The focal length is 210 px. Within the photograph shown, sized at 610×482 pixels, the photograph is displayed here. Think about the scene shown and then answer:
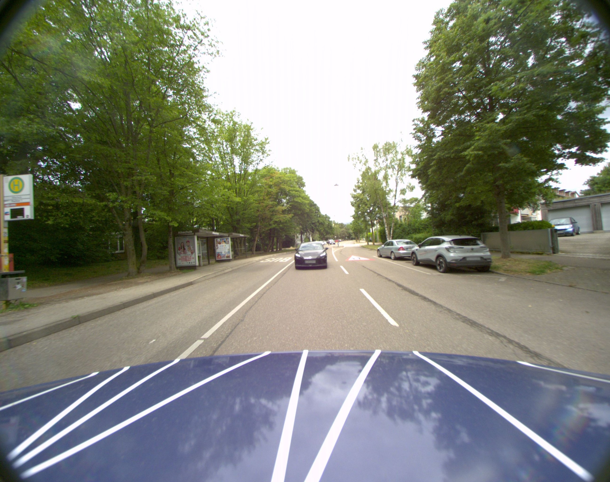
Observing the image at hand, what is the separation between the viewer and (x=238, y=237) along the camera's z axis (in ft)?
68.6

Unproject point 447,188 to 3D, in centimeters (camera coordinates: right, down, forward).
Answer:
(717, -280, 1085)

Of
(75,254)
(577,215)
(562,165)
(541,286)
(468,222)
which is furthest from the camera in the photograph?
(577,215)

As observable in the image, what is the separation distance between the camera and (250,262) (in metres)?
16.0

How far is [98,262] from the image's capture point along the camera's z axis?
597 inches

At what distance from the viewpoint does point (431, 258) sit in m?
9.81

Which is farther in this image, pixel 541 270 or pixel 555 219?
pixel 555 219

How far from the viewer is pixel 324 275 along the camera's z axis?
33.8 ft

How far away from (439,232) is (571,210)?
36.1 ft

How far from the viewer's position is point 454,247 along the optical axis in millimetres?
8419

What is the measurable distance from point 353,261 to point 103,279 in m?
15.8

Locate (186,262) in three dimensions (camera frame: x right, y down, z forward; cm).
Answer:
(-737, 115, 1320)

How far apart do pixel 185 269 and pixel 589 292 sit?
16896 mm

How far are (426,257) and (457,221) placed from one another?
27.4ft

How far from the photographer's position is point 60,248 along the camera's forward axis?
37.2ft

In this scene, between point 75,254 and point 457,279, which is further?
point 75,254

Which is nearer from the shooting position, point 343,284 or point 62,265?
point 343,284

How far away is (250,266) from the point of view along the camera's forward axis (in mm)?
15328

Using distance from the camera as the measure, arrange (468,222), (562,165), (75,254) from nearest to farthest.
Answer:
(562,165) → (75,254) → (468,222)

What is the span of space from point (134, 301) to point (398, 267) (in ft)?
39.5

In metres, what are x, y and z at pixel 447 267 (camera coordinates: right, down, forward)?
(5.68, 0.96, 8.64)

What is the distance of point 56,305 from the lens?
6413mm

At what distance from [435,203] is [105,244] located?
1086 inches
